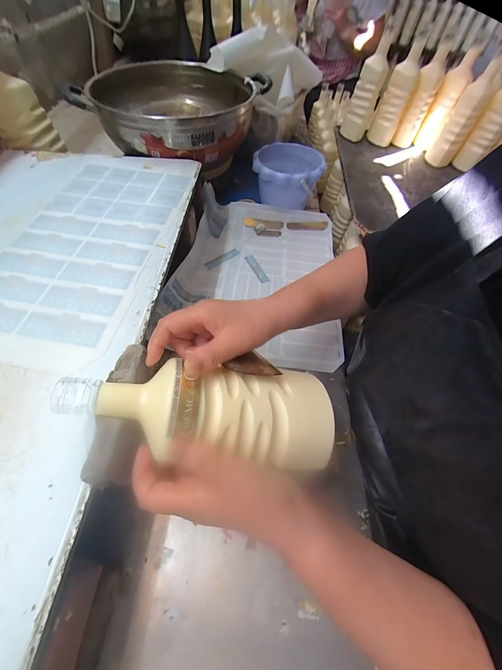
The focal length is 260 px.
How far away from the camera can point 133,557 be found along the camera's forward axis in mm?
291

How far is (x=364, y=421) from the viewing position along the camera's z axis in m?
0.283

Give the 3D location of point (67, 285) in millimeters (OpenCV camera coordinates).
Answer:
(-234, -63, 330)

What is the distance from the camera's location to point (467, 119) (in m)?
0.704

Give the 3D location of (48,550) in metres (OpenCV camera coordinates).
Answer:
(-0.156, 0.166, 0.200)

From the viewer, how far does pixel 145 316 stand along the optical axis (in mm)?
310

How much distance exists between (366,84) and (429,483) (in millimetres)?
1058

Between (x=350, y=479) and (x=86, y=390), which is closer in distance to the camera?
(x=86, y=390)

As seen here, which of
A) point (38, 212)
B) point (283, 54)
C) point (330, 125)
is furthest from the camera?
point (330, 125)

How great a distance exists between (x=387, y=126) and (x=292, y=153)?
48.3 centimetres

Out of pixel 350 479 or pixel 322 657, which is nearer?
pixel 322 657

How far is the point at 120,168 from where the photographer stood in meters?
0.477

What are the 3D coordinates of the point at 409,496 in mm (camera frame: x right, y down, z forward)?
(146, 148, 238)

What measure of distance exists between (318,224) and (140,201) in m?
0.397

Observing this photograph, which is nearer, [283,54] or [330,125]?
[283,54]

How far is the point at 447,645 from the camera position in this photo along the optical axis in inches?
7.46

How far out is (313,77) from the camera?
0.761 m

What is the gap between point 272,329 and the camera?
260mm

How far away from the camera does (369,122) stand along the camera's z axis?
0.867 metres

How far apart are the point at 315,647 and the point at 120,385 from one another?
32.4cm

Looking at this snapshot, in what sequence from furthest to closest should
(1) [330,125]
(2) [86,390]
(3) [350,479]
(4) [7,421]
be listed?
(1) [330,125] > (3) [350,479] > (4) [7,421] > (2) [86,390]

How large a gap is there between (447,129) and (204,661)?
1.187 meters

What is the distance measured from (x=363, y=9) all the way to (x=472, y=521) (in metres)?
2.454
